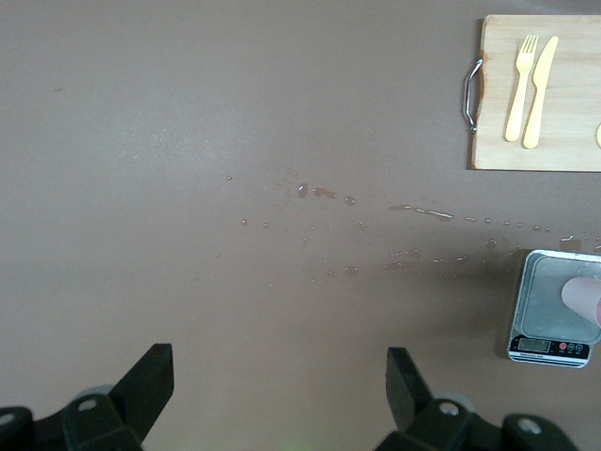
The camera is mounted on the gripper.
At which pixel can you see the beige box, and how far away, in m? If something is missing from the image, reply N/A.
N/A

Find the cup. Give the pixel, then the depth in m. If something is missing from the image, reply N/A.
x=583, y=303, 0.54 meters

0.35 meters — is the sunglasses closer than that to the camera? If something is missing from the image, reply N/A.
N/A

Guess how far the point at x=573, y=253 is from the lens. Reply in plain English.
The depth of the point at x=573, y=253 is 0.63 meters.

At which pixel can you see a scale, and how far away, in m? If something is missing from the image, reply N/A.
x=547, y=310, 0.61 meters

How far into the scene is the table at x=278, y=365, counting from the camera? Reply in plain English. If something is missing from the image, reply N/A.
From where the picture was taken, the table at x=278, y=365 is about 0.67 meters away.

